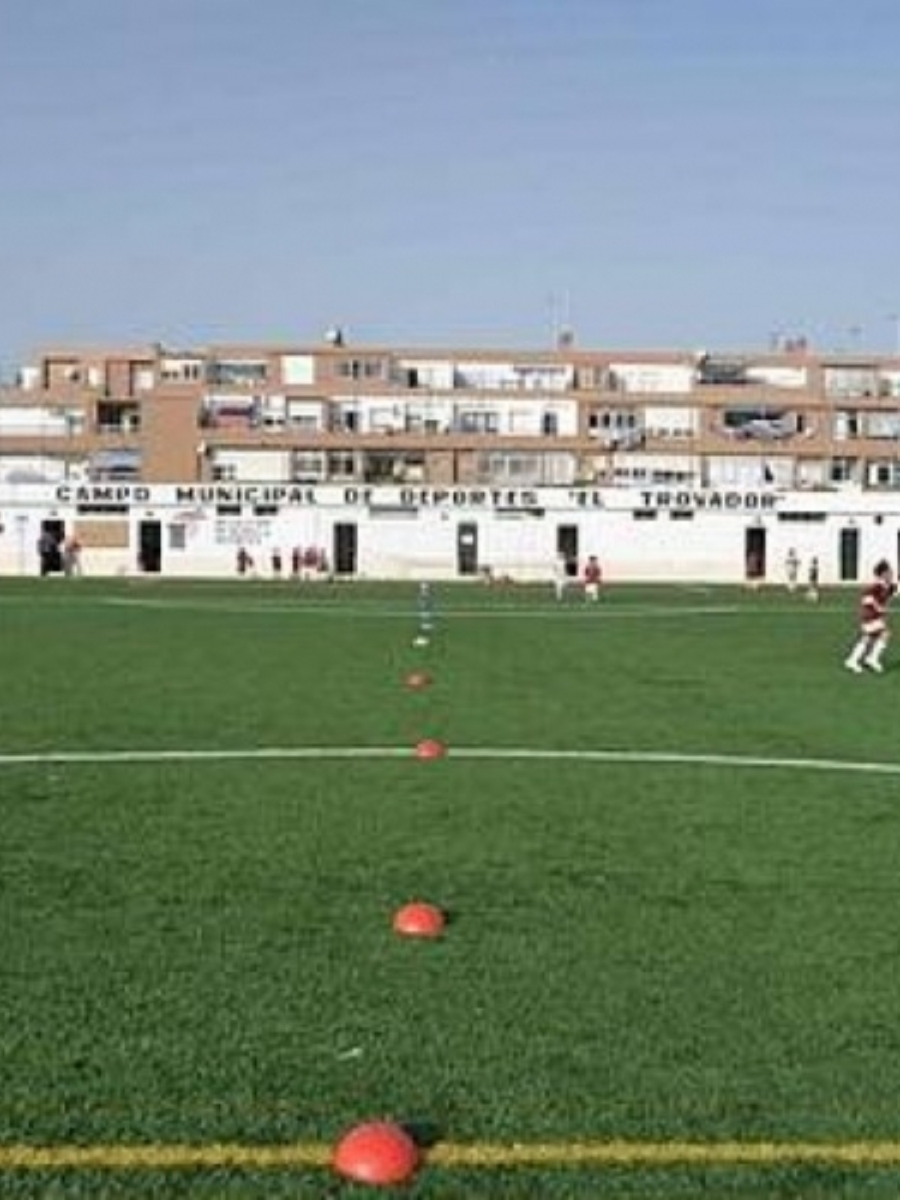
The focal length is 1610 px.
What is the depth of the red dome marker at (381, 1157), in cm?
401.6
